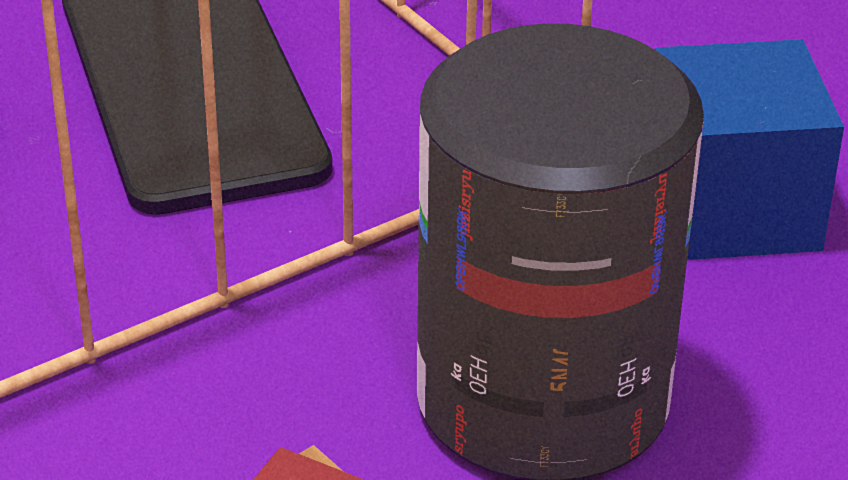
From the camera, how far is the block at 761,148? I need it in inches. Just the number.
24.9

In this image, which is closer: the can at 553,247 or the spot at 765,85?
can at 553,247

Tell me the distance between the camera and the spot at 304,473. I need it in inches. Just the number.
20.0

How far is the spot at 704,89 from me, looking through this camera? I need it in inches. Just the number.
25.4

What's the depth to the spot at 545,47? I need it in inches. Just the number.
21.8

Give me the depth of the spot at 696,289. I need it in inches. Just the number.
25.4

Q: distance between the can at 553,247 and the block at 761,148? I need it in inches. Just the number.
5.3

